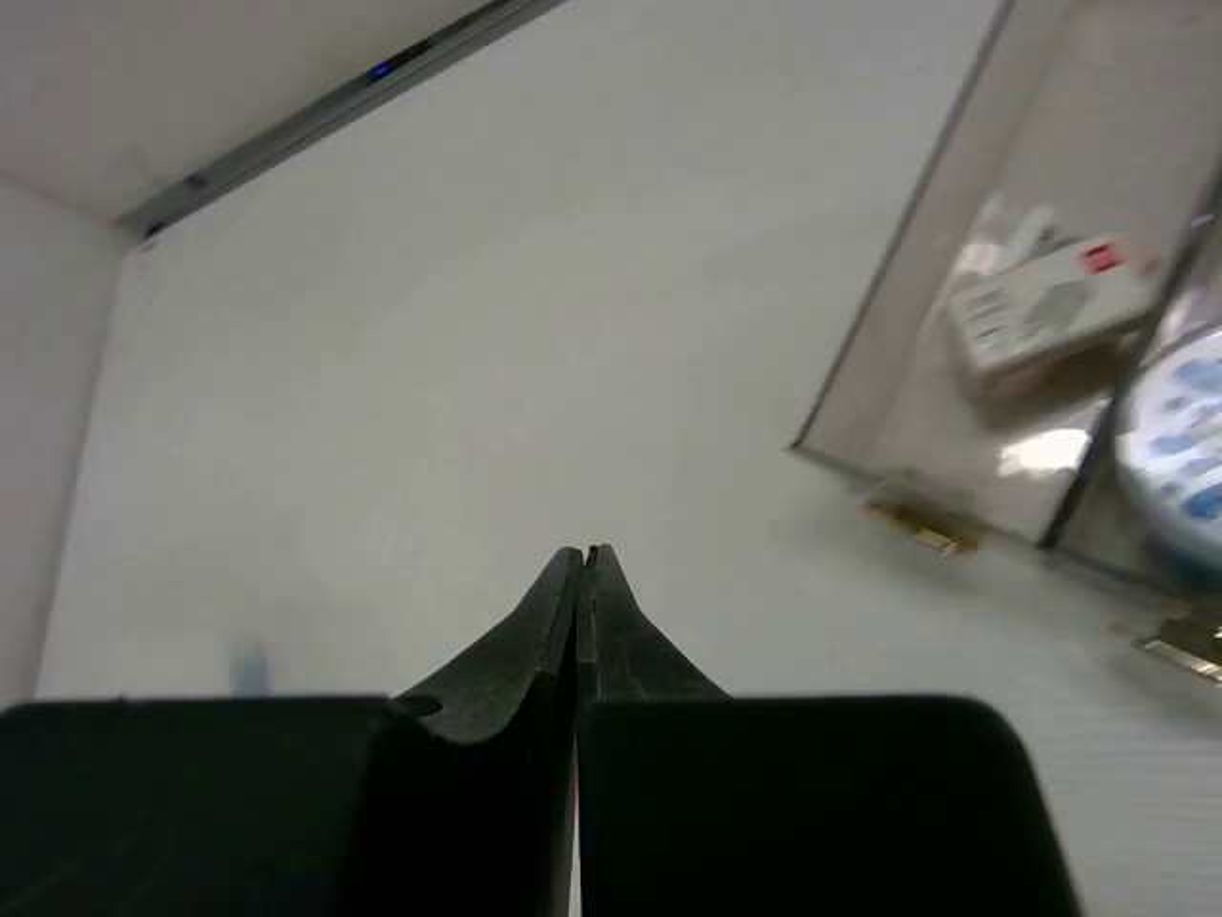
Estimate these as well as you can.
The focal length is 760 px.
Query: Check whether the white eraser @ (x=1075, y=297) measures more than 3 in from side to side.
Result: no
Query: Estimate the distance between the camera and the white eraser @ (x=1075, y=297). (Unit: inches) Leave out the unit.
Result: 8.9
